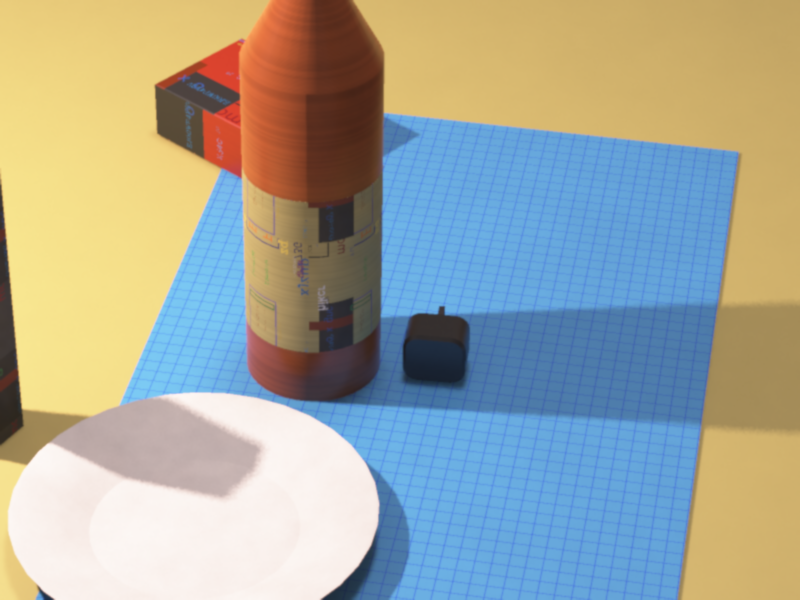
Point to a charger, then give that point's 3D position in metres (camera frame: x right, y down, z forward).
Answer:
(436, 347), at (0.024, 0.031, 1.657)

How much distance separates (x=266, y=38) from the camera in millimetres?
1528

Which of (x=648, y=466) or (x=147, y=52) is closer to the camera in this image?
(x=648, y=466)

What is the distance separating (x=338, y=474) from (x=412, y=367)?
4.78 inches

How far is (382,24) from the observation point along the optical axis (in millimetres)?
2052

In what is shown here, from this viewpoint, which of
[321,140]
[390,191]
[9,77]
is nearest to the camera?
[321,140]

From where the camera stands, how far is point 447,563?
1.535m

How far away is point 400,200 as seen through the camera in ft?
6.056

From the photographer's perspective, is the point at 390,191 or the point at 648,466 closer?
the point at 648,466

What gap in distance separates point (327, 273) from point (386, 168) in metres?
0.294

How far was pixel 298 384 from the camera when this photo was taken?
1.650 m

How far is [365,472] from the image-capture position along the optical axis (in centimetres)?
157.1

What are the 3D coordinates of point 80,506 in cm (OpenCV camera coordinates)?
(-19.4, 12.5, 156.0)

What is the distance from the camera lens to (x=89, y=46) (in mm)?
2017

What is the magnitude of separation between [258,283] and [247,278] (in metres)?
0.017

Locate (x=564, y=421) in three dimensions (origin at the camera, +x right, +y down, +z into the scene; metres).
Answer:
(0.105, 0.078, 1.645)

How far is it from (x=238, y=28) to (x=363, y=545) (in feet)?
2.120

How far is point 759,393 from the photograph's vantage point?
1.675 m
